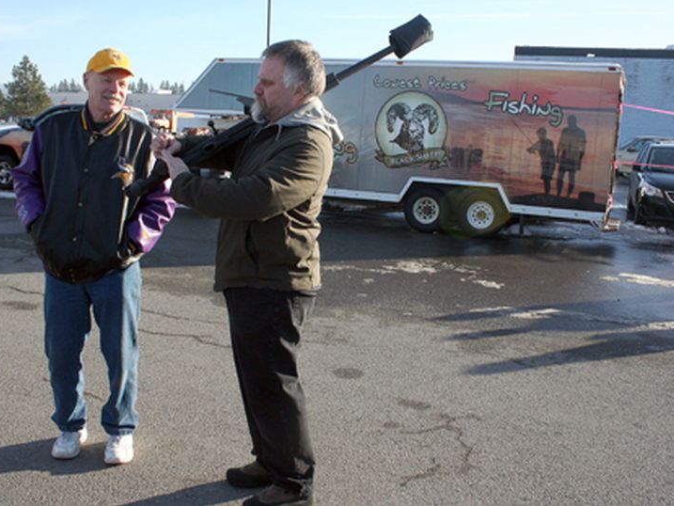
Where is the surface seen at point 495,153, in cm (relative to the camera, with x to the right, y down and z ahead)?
(254, -159, 1119)

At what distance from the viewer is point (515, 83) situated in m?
10.9

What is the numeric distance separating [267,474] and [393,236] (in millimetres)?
8107

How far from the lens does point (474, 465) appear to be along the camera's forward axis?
3.61 meters

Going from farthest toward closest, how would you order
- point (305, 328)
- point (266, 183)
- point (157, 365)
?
point (305, 328) > point (157, 365) > point (266, 183)

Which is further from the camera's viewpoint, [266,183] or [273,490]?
[273,490]

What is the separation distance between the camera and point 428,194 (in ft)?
38.2

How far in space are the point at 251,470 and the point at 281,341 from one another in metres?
0.80

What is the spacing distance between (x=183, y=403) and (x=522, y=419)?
2043 mm

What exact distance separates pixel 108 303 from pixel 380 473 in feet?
5.14

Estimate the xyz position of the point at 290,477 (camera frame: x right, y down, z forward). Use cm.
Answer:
(-20, 97, 301)

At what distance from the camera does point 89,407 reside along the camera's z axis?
4060mm

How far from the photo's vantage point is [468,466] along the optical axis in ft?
11.7

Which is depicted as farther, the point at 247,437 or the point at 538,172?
the point at 538,172

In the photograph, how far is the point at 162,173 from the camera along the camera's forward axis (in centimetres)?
292

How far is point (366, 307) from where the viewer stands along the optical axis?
22.1 feet

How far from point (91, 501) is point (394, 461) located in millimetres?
1482

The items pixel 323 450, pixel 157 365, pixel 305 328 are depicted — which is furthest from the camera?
pixel 305 328

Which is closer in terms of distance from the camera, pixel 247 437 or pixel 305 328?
pixel 247 437

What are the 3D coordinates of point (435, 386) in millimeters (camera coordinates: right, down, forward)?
(664, 895, 4693)

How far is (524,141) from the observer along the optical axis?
11.0m

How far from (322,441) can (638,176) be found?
1188cm

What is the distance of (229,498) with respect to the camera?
3.19 m
